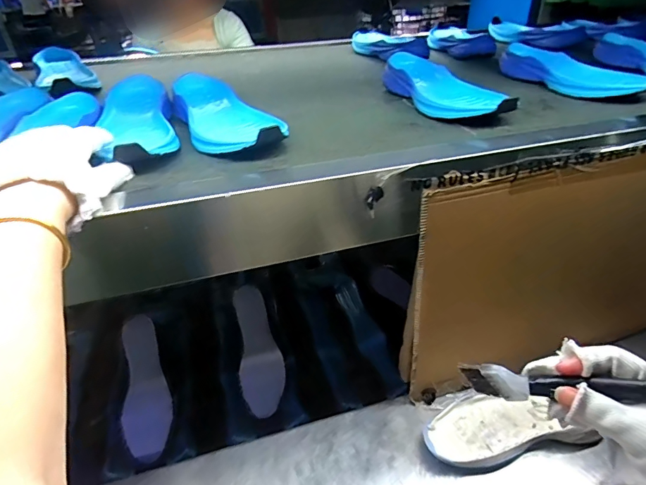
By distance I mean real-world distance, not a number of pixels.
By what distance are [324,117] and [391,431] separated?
1.594ft

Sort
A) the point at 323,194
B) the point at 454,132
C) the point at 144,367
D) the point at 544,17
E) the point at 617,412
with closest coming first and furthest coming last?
the point at 617,412 < the point at 454,132 < the point at 144,367 < the point at 323,194 < the point at 544,17

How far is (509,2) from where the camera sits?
1257mm

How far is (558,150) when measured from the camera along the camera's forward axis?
0.500 metres

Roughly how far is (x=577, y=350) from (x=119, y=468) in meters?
0.669

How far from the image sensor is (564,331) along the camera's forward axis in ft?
2.846

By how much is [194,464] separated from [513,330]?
0.572m

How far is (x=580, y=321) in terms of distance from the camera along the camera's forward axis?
872 millimetres

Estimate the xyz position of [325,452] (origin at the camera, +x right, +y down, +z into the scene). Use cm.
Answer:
(0.4, 31.5, 62.5)

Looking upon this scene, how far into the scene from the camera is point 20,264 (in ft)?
0.902

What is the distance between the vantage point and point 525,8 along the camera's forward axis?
4.058 ft

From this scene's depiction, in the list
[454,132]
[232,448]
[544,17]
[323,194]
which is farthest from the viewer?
[544,17]

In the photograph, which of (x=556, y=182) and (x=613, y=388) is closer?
(x=613, y=388)

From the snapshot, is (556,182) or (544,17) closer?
(556,182)

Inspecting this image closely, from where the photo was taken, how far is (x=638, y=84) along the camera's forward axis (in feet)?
1.987

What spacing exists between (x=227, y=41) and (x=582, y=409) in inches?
56.70

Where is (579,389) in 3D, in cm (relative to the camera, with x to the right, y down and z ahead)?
(19.0, 10.9, 30.4)

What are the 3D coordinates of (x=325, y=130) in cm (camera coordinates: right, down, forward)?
(0.3, -14.8, 55.2)

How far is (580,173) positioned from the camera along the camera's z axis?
1.712 ft

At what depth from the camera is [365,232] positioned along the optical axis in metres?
0.825

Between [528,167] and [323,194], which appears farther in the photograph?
[323,194]

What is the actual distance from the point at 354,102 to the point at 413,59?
15.0 cm

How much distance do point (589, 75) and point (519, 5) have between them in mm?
765
